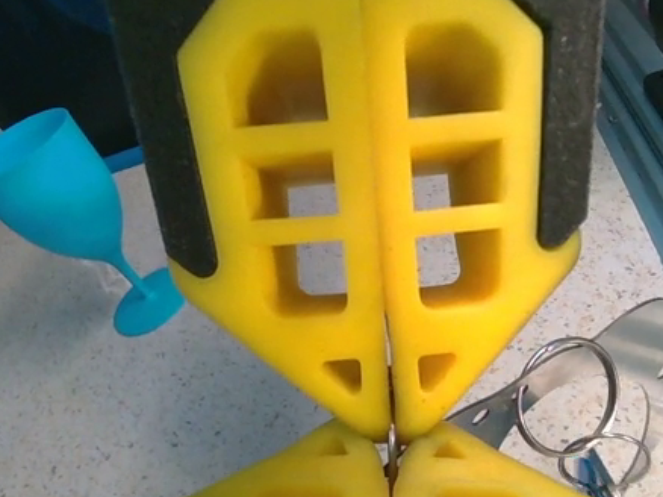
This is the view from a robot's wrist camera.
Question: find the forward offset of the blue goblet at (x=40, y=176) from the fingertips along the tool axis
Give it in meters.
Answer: 0.28 m

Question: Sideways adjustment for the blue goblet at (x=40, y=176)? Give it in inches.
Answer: left by 9 in

